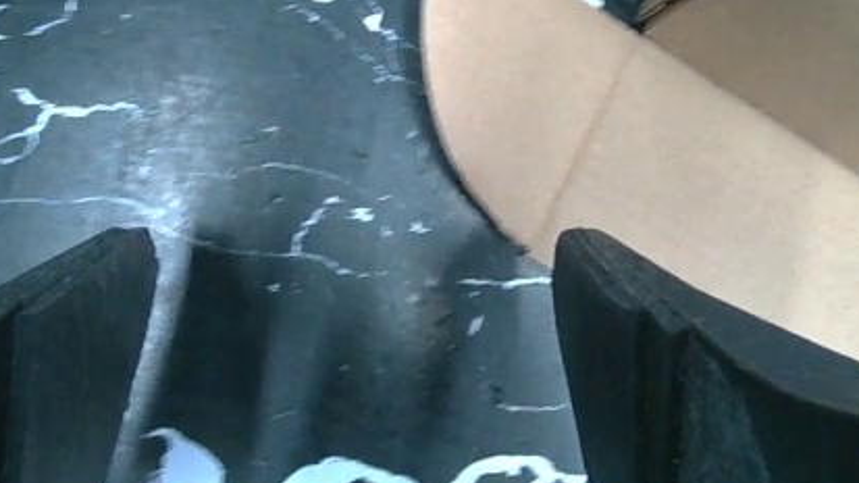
In normalised coordinates running from -1 at the left edge to +1 at the right edge, is the box seen at (820, 138)'s horizontal coordinate negative or positive? positive
Suppose the box seen at (820, 138) and a cup placed at the exact middle of the image trade positions. Which way does the cup travel, right or left? right
If the left half of the photo were blacked out, could you still see the part of the cardboard seen at (577, 125)? yes
